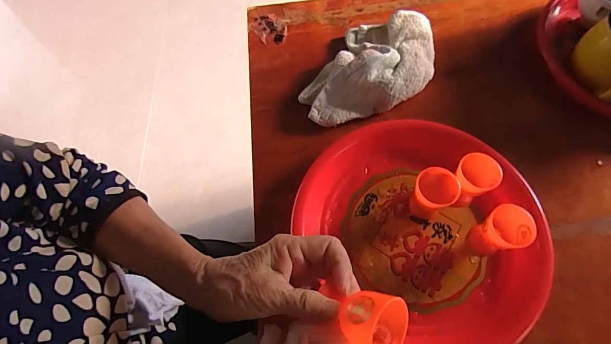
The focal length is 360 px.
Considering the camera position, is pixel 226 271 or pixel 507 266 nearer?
pixel 226 271

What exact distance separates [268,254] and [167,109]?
3.135 feet

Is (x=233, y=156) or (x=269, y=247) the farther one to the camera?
(x=233, y=156)

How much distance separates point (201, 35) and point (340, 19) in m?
0.807

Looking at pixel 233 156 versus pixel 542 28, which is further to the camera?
pixel 233 156

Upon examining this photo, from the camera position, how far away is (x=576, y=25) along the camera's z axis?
50.4 cm

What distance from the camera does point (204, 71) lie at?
3.811 feet

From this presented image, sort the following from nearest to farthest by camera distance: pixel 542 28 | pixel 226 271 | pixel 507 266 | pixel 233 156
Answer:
pixel 226 271 → pixel 507 266 → pixel 542 28 → pixel 233 156

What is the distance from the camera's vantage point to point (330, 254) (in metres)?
0.280

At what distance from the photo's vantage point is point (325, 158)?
416 millimetres

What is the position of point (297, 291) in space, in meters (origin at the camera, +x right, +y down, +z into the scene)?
(-0.006, 0.087, 0.260)

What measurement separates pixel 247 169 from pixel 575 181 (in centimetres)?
78.9

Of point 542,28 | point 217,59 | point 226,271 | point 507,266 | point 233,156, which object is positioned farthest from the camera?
point 217,59

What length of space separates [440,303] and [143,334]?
0.993 ft

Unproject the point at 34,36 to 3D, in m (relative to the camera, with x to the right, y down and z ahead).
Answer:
(-1.115, -0.555, 1.462)

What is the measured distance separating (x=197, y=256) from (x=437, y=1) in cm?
50.7

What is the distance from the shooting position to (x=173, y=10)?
4.133 feet

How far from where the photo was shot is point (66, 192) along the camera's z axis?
0.311m

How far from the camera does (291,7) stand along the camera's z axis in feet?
1.817

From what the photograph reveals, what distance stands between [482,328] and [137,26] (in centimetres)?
141.6

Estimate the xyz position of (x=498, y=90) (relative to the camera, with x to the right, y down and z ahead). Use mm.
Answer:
(248, -104, 457)

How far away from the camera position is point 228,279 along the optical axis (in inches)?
10.48

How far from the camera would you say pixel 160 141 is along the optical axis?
106.0cm
